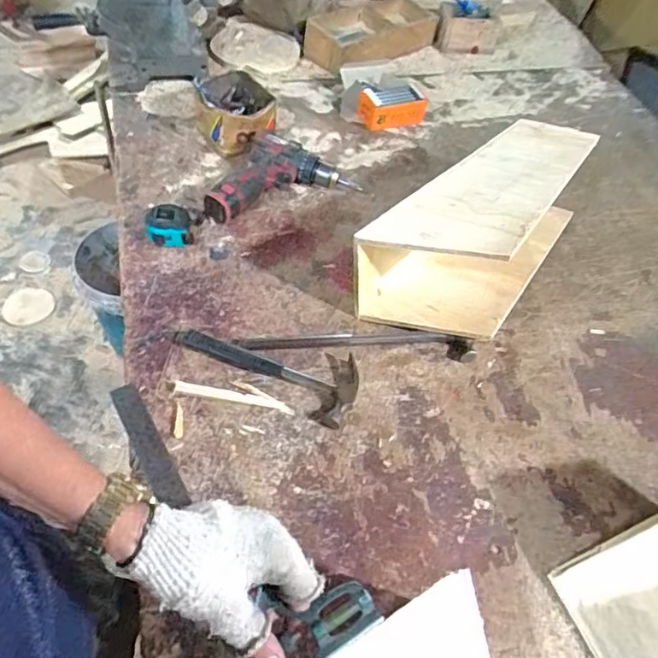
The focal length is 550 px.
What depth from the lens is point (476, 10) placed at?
1.08 metres

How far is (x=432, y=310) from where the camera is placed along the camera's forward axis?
726 mm

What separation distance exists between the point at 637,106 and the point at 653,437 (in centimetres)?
68.6

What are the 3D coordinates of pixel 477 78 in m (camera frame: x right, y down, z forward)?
(0.292, -0.494, 1.080)

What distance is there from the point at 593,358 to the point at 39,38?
2512 mm

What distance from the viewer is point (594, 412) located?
0.67 m

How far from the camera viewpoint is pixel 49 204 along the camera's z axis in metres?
1.81

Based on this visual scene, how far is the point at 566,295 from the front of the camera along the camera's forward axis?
78.2 cm

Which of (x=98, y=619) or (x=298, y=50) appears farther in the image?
(x=298, y=50)

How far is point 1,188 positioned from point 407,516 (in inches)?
71.56

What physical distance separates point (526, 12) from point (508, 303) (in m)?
0.80

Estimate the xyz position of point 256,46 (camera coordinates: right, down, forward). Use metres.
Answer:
(-0.147, -0.577, 1.119)

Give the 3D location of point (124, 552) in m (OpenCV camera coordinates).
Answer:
(-0.131, 0.143, 0.350)

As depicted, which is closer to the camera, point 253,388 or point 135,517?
point 135,517

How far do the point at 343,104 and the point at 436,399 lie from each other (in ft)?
2.04

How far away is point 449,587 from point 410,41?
1048mm

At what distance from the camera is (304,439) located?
629mm

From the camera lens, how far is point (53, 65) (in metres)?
2.18

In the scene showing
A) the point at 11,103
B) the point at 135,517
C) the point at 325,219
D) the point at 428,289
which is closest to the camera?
the point at 135,517

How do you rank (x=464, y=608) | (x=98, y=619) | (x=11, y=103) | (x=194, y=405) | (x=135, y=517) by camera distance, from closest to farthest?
(x=135, y=517) → (x=464, y=608) → (x=98, y=619) → (x=194, y=405) → (x=11, y=103)

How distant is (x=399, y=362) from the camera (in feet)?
2.29

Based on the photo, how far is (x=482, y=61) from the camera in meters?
1.10

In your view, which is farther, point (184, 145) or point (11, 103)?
point (11, 103)
